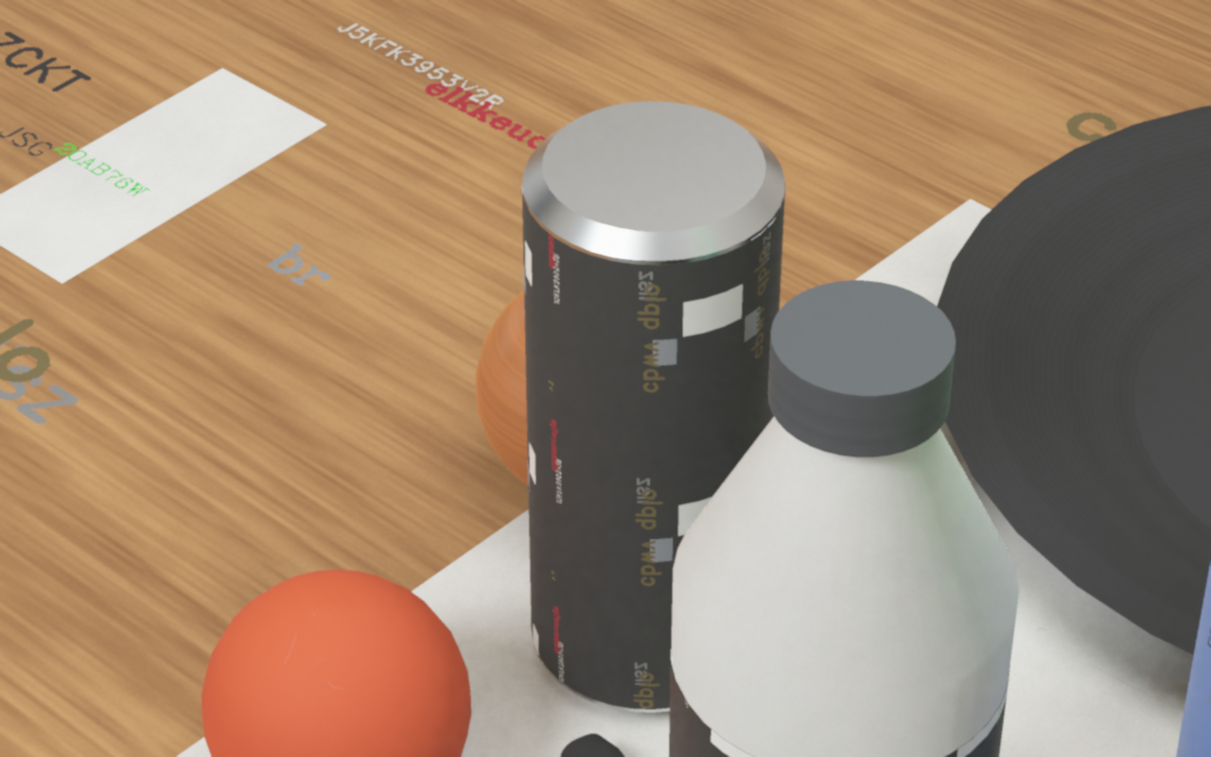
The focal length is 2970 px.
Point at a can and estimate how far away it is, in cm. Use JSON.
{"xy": [638, 371], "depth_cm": 59.7}
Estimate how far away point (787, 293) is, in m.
0.786
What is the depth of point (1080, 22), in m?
0.887
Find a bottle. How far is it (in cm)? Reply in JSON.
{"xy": [846, 556], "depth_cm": 48.9}
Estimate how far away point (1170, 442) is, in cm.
73.0
